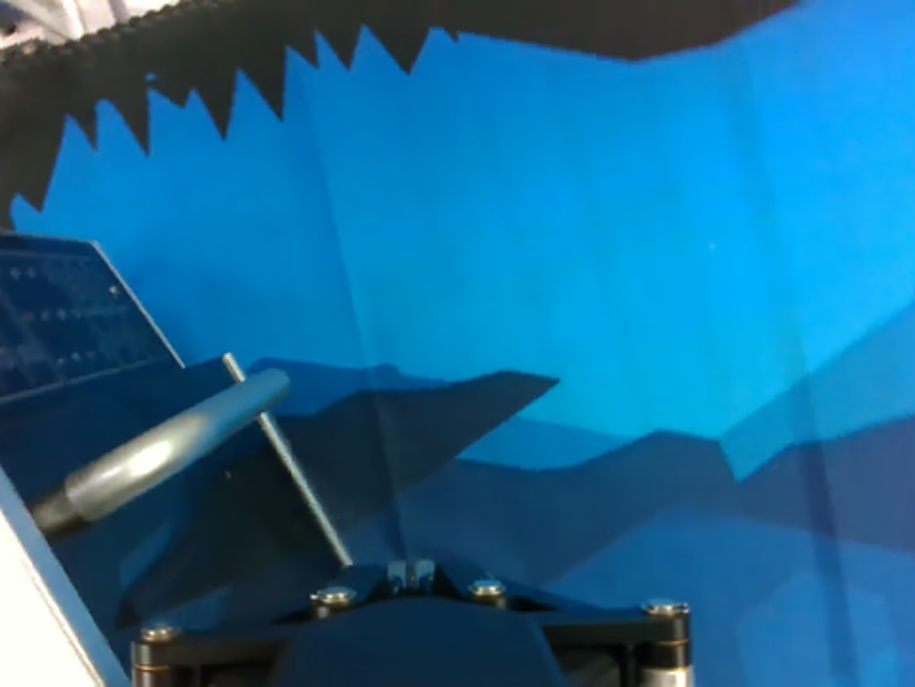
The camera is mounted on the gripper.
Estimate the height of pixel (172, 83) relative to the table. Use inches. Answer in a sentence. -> Relative to the table, the height of pixel (172, 83) is 0.0 inches.
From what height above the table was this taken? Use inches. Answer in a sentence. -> The camera is 17.0 inches above the table.
